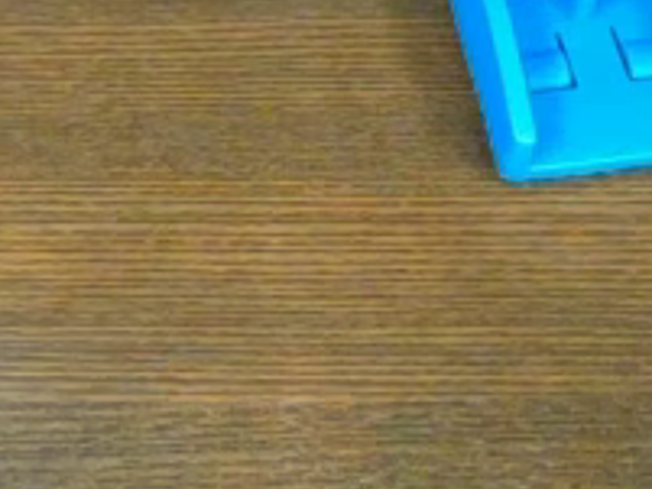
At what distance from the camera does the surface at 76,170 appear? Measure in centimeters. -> ~22.6 cm
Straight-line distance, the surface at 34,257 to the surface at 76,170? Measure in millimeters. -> ~23 mm
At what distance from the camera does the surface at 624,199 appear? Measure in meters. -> ~0.223 m
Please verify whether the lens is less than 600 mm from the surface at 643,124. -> yep
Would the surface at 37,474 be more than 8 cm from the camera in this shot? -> yep
